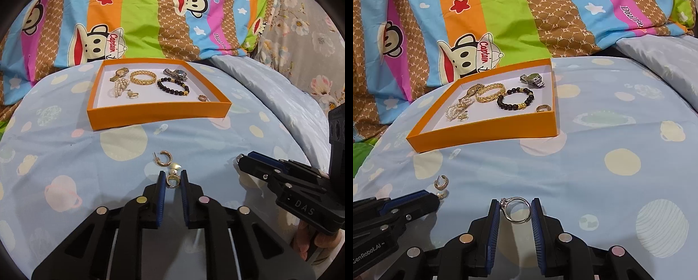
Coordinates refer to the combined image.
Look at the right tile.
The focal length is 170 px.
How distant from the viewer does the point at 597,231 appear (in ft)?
0.337

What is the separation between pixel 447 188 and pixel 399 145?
206mm

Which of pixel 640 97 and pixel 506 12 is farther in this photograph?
pixel 506 12

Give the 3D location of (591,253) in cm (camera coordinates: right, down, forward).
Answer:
(3.3, 5.2, 6.6)

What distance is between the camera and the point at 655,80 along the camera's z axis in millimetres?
243

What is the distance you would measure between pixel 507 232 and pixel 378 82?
718mm

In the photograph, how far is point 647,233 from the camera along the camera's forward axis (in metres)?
0.089

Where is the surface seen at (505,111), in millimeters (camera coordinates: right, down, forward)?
(-28, -42, 254)

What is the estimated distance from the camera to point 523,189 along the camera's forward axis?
14.5 centimetres

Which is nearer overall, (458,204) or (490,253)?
(490,253)

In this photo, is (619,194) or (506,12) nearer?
(619,194)

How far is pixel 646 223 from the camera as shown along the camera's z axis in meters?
0.094

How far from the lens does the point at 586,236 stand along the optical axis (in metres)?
0.102

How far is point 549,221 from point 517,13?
56.4 centimetres

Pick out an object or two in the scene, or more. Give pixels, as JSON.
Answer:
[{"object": "silver ring", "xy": [517, 210]}]

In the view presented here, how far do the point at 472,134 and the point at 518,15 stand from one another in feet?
1.498

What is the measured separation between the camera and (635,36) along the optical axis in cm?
37.1

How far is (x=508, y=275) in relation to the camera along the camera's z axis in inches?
3.62
